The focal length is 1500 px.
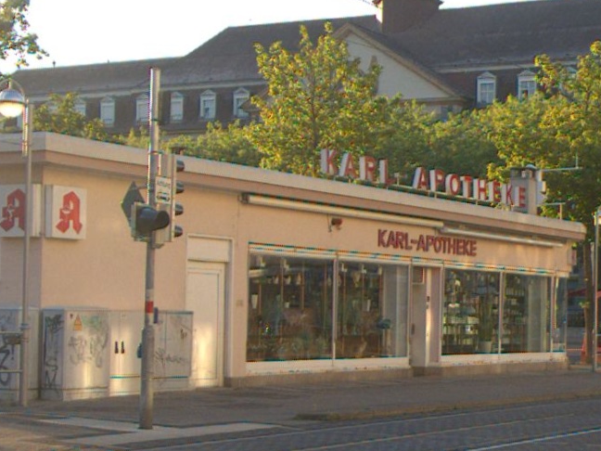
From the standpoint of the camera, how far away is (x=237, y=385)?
2730 centimetres

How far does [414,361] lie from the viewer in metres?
36.0

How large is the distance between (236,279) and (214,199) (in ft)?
5.19

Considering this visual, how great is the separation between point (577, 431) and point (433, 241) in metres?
17.3

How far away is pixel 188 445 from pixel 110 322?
9.22 metres

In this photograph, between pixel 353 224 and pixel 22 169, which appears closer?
pixel 22 169

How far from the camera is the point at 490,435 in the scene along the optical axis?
17.8m

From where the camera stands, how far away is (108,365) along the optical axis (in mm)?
24860

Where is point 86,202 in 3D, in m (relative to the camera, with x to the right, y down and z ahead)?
(-3.47, -0.34, 25.11)

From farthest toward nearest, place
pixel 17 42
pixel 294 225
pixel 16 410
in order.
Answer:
1. pixel 17 42
2. pixel 294 225
3. pixel 16 410

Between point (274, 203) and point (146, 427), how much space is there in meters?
12.2

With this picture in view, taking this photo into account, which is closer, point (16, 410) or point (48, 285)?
point (16, 410)

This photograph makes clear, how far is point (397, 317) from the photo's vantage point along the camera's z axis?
1370 inches

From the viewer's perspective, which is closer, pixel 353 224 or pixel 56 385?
pixel 56 385

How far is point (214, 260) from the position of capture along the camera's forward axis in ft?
93.7

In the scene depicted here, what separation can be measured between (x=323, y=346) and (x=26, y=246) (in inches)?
395

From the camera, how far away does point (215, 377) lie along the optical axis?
28.5 m

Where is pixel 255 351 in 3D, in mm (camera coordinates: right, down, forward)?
(-891, 2404, 30207)

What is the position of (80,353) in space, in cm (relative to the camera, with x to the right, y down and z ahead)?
(-350, 196, 2434)

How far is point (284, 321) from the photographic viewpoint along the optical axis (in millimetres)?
31271

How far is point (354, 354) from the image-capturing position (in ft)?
107

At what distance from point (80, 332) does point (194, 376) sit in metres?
3.46

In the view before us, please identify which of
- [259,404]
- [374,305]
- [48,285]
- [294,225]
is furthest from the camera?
[374,305]
